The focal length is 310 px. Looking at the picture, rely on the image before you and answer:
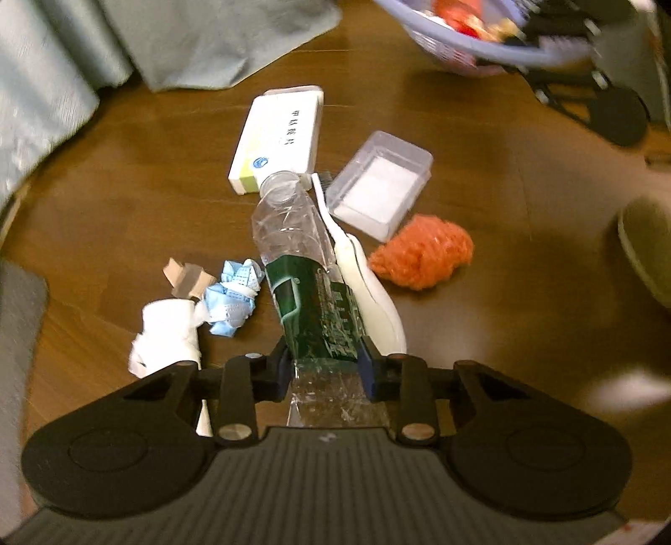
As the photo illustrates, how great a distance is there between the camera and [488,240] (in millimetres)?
228

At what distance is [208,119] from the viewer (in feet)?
1.064

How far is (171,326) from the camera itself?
0.206 m

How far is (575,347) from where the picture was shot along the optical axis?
0.188m

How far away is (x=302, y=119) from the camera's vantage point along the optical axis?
27.5 centimetres

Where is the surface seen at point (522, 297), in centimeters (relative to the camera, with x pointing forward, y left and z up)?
(20.9, -14.3, -1.9)

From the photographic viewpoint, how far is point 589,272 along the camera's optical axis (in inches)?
8.13

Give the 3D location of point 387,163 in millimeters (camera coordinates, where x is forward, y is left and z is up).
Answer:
(251, -44, 91)

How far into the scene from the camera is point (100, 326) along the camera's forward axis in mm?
242

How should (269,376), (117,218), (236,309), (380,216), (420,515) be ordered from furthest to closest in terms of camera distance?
1. (117,218)
2. (380,216)
3. (236,309)
4. (269,376)
5. (420,515)

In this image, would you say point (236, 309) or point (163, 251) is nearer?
point (236, 309)

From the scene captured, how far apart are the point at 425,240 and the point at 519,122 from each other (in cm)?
21.9

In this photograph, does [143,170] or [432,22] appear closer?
[432,22]

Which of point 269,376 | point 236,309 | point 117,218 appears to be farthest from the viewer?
point 117,218

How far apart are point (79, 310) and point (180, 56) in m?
0.356

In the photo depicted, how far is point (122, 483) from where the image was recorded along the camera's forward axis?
3.7cm

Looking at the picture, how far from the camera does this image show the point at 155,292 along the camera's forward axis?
24.7cm

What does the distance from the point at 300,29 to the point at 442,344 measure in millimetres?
459

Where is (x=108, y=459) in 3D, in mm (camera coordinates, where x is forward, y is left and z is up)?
(41, 44, -37)

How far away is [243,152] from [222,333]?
0.166 m

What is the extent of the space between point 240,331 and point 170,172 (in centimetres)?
20.3

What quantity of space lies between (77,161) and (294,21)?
1.318ft

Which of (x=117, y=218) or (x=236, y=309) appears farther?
(x=117, y=218)
